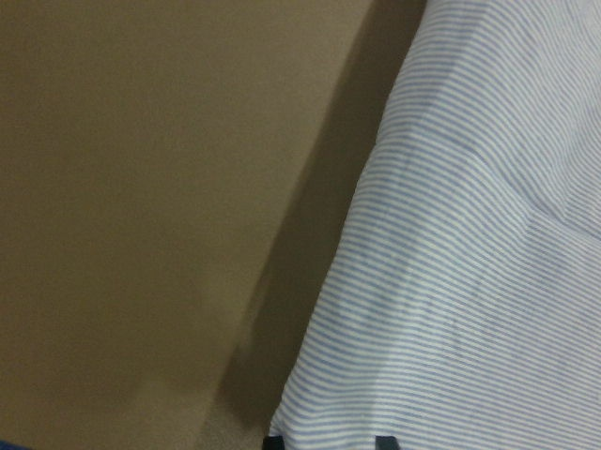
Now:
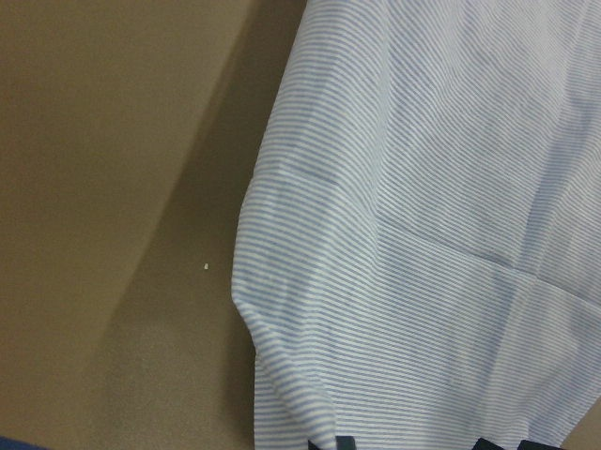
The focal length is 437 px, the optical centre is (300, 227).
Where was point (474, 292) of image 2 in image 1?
out of view
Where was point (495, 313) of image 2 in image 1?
out of view
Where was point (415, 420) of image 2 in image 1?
out of view
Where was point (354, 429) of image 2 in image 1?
out of view
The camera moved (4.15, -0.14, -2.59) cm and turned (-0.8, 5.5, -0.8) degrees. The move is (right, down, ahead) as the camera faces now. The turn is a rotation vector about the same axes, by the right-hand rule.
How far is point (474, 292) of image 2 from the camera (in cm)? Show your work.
In image 1: out of view, so can't triangulate
Depth ≈ 27.0 cm
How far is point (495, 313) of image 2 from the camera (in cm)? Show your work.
In image 1: out of view, so can't triangulate
Depth ≈ 28.2 cm
